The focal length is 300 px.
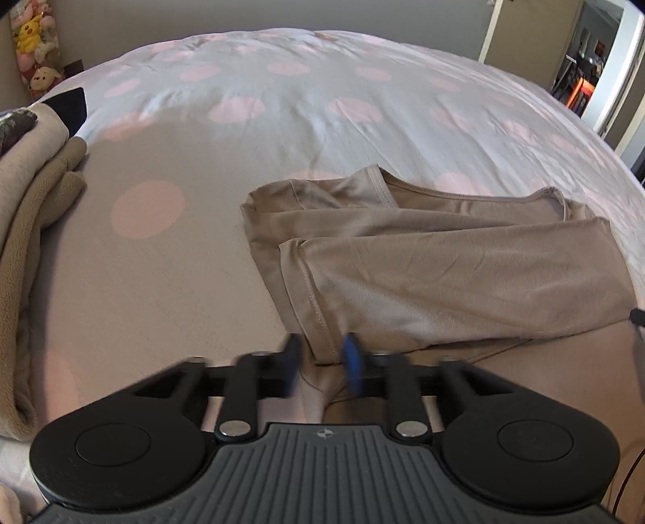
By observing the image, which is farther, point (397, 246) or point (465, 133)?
point (465, 133)

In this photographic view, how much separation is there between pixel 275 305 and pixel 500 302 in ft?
0.531

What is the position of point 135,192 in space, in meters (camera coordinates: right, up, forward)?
(-0.173, 0.071, 0.231)

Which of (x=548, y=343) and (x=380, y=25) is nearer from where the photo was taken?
(x=548, y=343)

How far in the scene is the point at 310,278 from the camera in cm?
18.7

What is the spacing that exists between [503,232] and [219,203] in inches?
9.77

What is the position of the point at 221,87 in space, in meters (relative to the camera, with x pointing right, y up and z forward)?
(-0.150, 0.268, 0.363)

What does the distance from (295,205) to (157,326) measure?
0.432 feet

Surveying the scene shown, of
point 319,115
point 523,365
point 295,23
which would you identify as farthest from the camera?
point 295,23

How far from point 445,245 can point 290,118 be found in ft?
0.757

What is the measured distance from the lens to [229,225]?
22.1 cm

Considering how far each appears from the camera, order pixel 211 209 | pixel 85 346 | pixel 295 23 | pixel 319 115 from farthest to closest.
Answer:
pixel 295 23 > pixel 319 115 > pixel 211 209 > pixel 85 346

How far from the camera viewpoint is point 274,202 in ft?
0.725

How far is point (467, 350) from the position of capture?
7.15 inches

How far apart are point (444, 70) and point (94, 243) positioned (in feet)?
2.438

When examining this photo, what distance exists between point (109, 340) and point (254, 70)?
1.507ft

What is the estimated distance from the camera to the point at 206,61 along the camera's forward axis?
17.57 inches

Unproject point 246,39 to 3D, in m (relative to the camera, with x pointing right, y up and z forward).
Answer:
(-0.188, 0.564, 0.559)

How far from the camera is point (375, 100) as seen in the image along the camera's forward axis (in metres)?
0.378

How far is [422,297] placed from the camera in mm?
190

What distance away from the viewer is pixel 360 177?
238 millimetres

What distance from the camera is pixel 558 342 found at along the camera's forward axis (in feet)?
0.629

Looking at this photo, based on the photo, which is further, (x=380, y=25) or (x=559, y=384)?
(x=380, y=25)
